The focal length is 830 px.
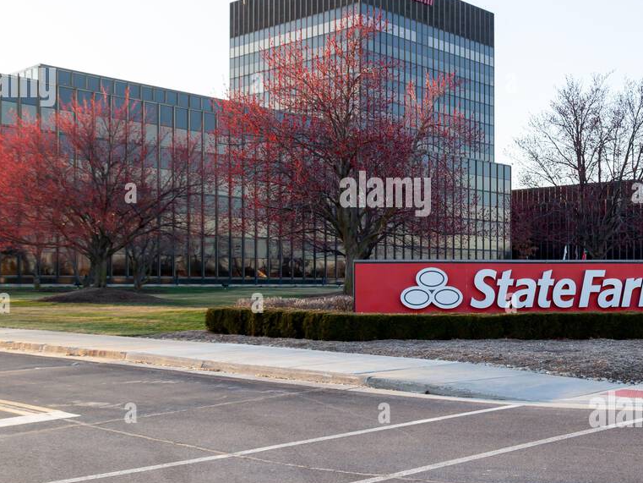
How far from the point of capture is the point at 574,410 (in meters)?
10.9

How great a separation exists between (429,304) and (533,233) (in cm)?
2474

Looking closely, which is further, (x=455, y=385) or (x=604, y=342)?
(x=604, y=342)

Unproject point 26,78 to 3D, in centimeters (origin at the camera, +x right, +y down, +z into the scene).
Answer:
(-2280, -1267, 6658)

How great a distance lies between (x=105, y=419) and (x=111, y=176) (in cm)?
3308

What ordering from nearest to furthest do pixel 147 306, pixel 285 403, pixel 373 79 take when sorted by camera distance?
pixel 285 403
pixel 373 79
pixel 147 306

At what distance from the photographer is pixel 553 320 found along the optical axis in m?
19.6

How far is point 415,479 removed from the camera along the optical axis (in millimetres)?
7252

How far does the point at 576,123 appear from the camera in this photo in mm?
43097

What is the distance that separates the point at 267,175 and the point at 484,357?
558 inches

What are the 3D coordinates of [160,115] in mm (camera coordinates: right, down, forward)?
(-14170, -11125, 74831)

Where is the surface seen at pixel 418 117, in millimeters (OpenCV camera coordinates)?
(3523, -4497, 29963)

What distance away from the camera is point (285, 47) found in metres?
31.5

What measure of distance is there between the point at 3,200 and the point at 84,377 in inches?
1151

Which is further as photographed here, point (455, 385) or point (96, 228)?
point (96, 228)

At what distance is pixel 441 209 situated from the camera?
30.4 m

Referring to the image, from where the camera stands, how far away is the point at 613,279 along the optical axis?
855 inches

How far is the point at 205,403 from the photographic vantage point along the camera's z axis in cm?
1179

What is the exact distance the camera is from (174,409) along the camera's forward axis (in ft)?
36.9

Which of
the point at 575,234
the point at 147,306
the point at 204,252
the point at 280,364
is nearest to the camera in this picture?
the point at 280,364

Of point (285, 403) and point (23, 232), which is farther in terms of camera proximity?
point (23, 232)

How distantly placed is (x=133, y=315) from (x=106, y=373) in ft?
49.2

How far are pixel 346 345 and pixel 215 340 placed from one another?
3.81 meters
